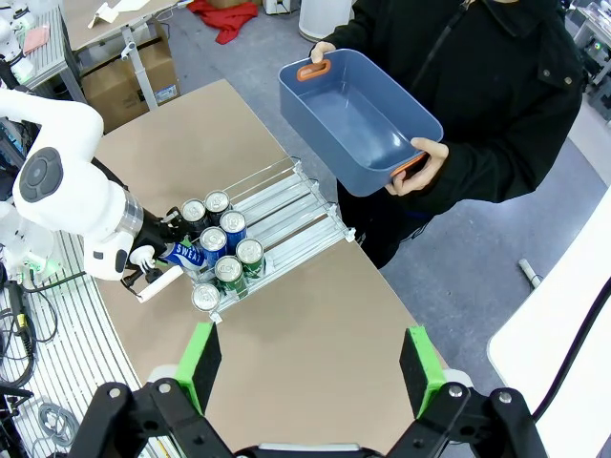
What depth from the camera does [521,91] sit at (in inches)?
19.23

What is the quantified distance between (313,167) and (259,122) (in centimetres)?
102.8

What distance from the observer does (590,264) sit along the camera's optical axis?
841 millimetres

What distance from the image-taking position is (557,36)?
1.295 ft

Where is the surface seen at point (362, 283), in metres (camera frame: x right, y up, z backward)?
(0.133, -0.103, -0.773)

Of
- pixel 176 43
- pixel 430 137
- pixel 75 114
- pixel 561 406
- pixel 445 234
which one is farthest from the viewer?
pixel 176 43

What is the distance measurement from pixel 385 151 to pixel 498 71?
0.27 meters

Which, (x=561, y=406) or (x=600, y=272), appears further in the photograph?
(x=600, y=272)

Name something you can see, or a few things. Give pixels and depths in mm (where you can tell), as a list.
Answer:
- white wire dispenser [297,204]
- empty blue plastic bin [357,119]: 647 mm
- blue can [188,255]: 628 mm

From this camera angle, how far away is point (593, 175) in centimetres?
221.2

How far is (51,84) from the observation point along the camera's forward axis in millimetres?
1533

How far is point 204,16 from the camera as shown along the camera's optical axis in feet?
7.99

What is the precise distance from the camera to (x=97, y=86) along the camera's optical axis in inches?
65.14

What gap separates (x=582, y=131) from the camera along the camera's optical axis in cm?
223.7

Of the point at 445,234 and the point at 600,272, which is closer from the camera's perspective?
the point at 600,272

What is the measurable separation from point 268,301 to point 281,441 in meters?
0.31

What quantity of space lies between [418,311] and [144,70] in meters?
2.01

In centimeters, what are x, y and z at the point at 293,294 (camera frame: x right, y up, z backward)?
(-2.3, -12.3, -75.4)
